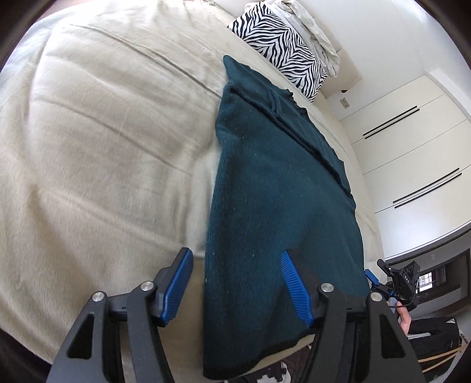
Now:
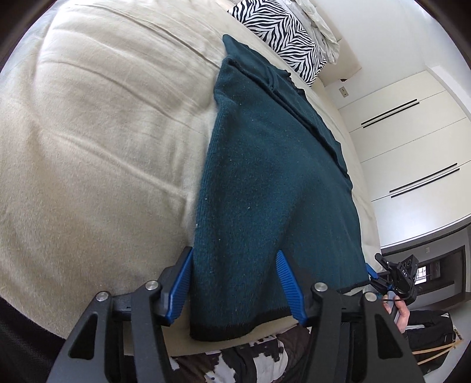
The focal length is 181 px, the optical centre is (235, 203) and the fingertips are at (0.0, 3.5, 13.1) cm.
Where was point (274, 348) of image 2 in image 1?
[277, 369]
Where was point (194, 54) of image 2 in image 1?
[194, 83]
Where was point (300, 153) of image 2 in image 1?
[304, 184]
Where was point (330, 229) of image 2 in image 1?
[333, 259]
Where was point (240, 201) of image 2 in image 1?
[245, 250]
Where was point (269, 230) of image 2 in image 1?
[273, 276]
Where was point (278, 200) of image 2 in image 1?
[282, 243]
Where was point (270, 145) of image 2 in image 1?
[274, 181]
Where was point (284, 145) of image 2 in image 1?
[288, 178]
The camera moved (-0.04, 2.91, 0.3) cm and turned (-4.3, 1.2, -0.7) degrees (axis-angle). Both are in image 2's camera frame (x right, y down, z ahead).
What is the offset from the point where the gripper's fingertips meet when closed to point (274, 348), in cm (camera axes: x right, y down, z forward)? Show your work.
Same point in image 1: (277, 369)
Lens distortion: too large to triangulate
Depth ≈ 21.9 cm
Right of the camera ≈ 6.3 cm
Down from the camera ≈ 23.5 cm
From the fingertips = (right, down, depth) - fingertips = (6.3, 23.5, 21.9) - (0.0, 3.5, 13.1) = (6.3, 20.0, 8.8) cm
Between the fingers? no
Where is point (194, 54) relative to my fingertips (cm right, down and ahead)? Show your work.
Same point in image 1: (194, 83)
Lens distortion: too large to triangulate
Depth ≈ 17.1 cm
Right of the camera ≈ -5.4 cm
Down from the camera ≈ -19.5 cm
From the fingertips = (right, down, depth) - fingertips = (-5.4, -19.5, 17.1) - (0.0, 3.5, 13.1) = (-5.4, -23.0, 4.0) cm
Between the fingers? no
